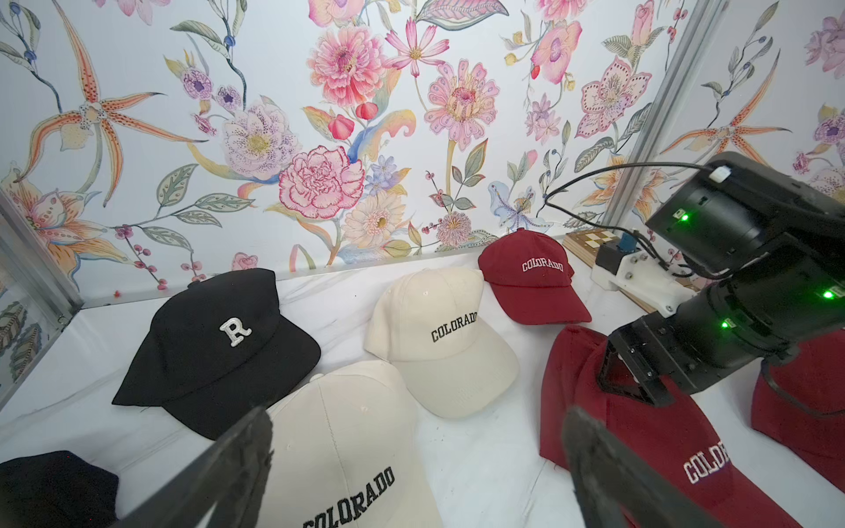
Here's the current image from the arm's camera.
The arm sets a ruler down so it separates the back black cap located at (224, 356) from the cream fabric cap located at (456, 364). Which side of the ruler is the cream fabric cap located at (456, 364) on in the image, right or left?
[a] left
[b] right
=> [b] right
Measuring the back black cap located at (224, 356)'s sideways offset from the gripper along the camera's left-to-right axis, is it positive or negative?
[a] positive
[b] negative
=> [b] negative
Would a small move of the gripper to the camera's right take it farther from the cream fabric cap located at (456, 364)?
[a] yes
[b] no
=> [b] no
